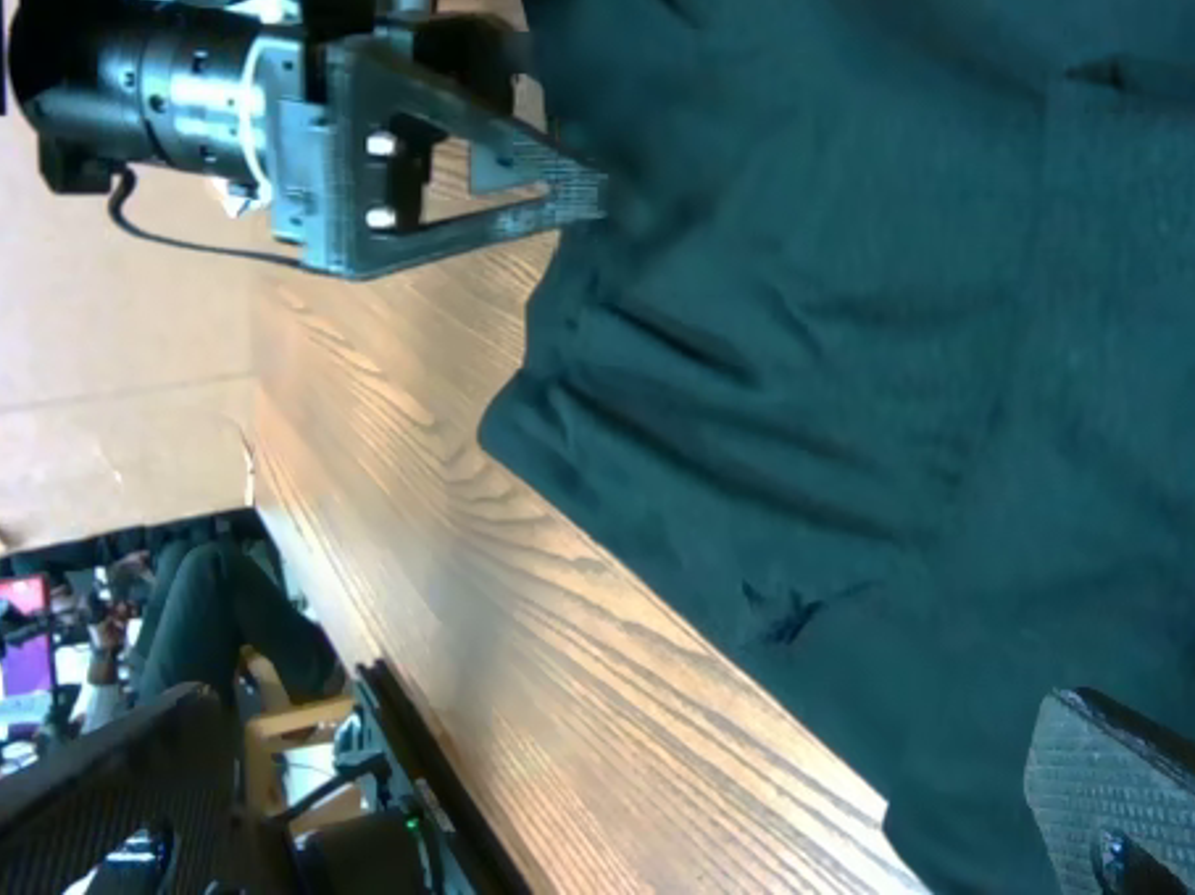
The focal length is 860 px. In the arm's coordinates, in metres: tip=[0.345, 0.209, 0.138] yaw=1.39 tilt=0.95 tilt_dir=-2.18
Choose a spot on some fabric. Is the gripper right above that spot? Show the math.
Fabric: at (993, 393)
Going straight down, the gripper lands at: (1138, 556)
Offset right in the image ≈ -0.035 m
Offset up in the image ≈ 0.032 m
Image right, in the arm's axes = (cos(yaw), sin(yaw)) = (cos(1.39), sin(1.39)) = (0.180, 0.984)
Image up, in the arm's axes = (-sin(yaw), cos(yaw)) = (-0.984, 0.180)
Move = offset right × image right + offset up × image up = -0.035 × (0.180, 0.984) + 0.032 × (-0.984, 0.180) = (-0.038, -0.029) m
Target = tip + move = (0.345, 0.209) + (-0.038, -0.029) = (0.307, 0.180) m
Length of the move = √((-0.038)² + (-0.029)²) = 0.048 m
Lined up (within 0.02 m)? 0.048 ≥ 0.02, so no
